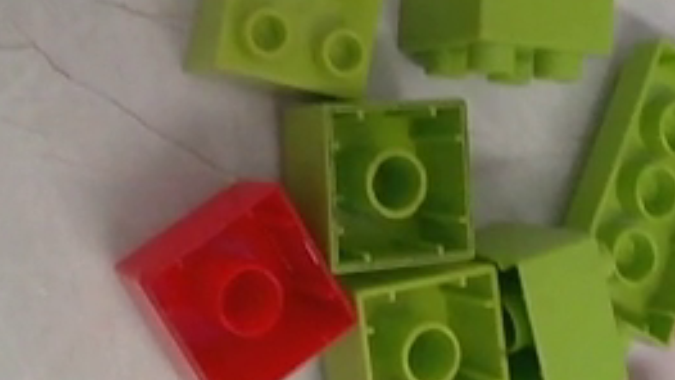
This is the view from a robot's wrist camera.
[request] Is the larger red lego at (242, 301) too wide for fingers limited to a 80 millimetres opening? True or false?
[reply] False
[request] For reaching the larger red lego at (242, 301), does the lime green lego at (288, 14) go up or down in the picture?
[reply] down
